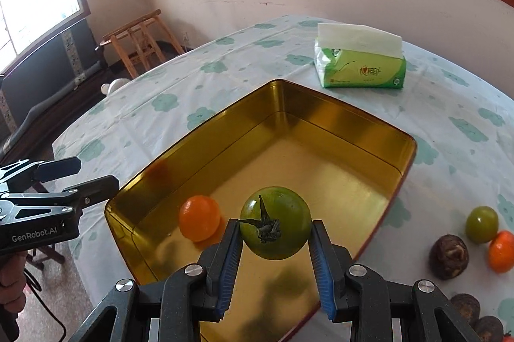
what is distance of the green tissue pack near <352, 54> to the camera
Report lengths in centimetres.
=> 28.9 centimetres
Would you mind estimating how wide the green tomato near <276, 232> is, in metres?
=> 0.034 metres
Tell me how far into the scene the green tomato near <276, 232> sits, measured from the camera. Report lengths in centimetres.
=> 10.3 centimetres
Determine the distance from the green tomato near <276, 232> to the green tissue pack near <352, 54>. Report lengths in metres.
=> 0.285 metres
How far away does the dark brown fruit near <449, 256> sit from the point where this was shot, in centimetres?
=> 13.5 centimetres
